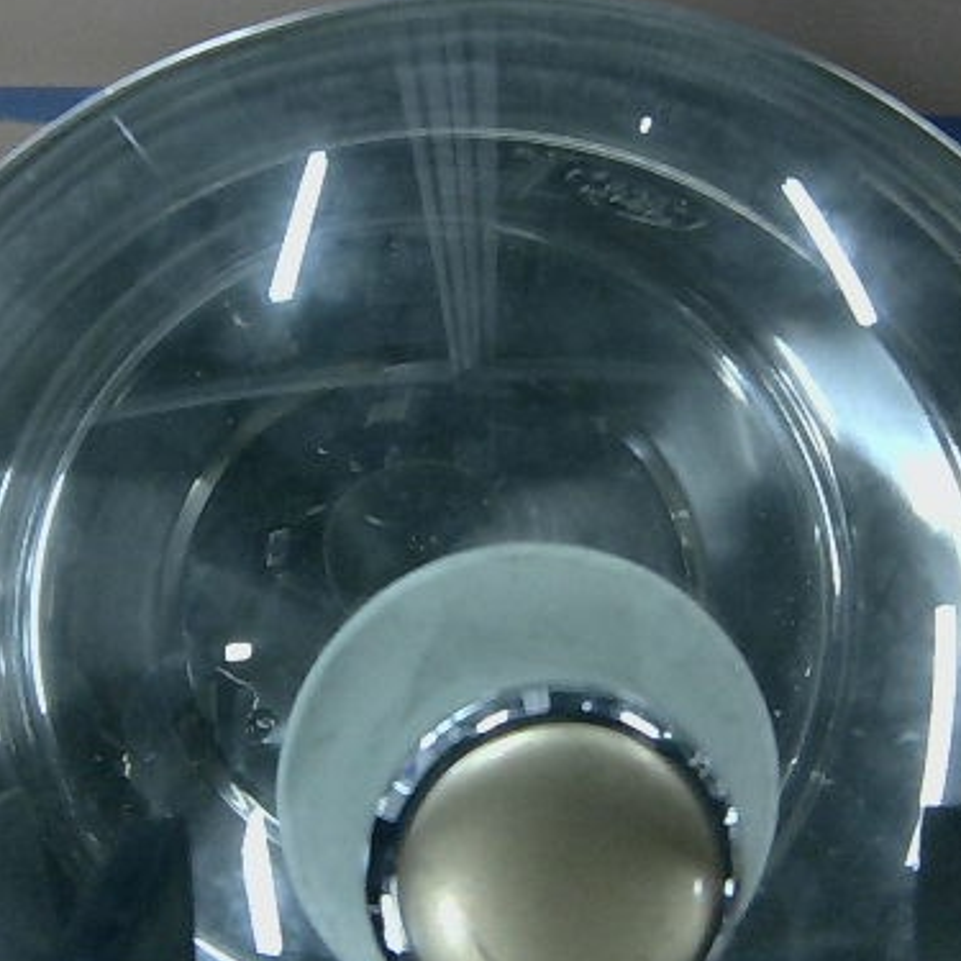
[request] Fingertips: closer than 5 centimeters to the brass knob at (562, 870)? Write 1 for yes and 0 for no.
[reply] 1
